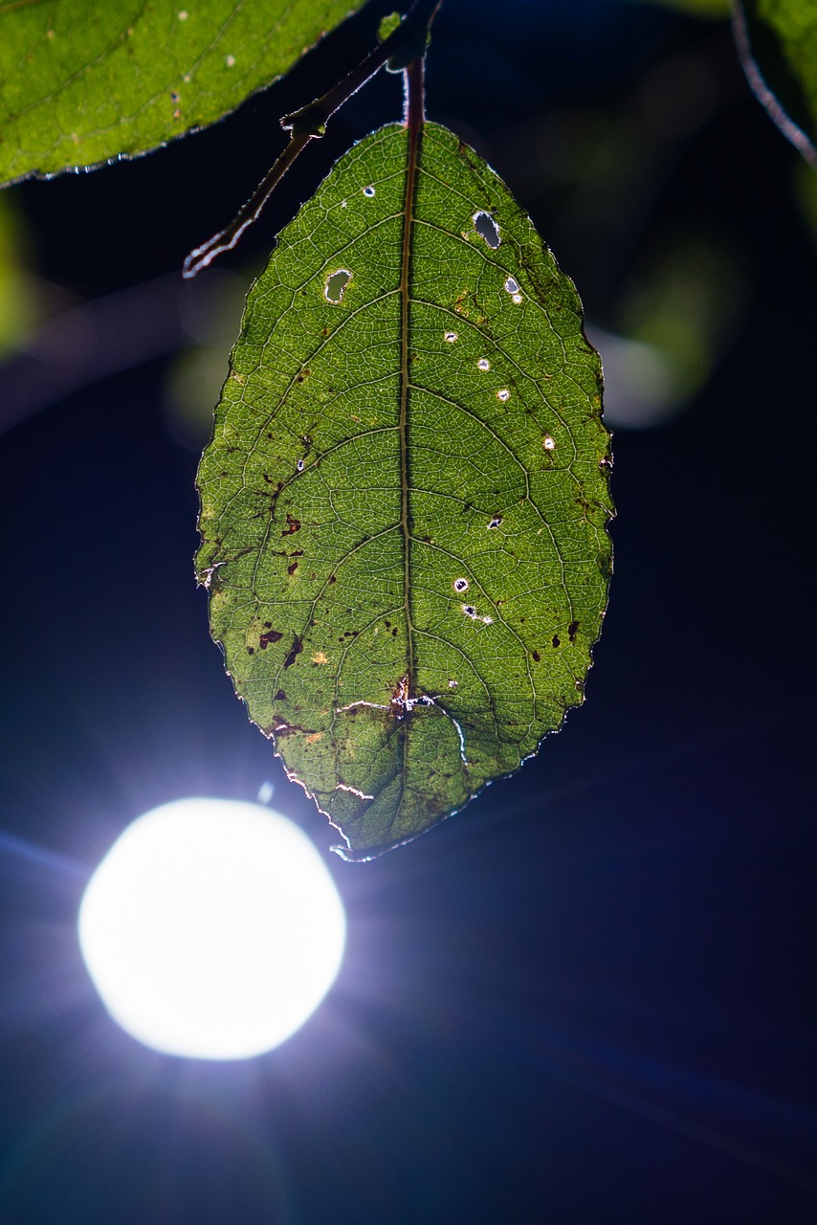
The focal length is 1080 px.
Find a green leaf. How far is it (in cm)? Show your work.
Pixel: (408, 491)
Endpoints: (393, 844), (428, 129)
Apparent size = √((428 − 393)² + (844 − 129)²) = 716 px
Real size ≈ 7.2 cm
Depth = focal length × real size / apparent size = 1080 × 7.2 / 716 = 10.9 cm
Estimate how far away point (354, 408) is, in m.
0.11
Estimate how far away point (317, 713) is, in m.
0.11
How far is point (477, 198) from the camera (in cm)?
10.3
